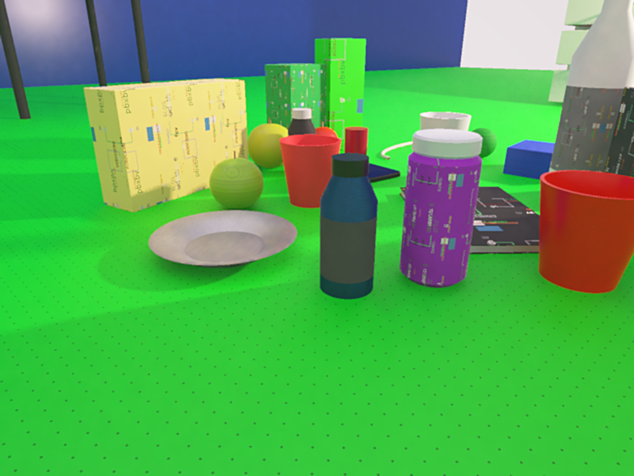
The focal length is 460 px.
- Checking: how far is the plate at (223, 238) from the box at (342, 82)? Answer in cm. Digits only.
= 52.0
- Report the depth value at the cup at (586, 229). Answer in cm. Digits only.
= 37.3
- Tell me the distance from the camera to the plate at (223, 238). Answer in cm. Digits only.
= 49.8
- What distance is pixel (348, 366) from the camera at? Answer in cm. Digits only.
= 30.5
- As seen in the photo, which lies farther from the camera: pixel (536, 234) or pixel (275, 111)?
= pixel (275, 111)
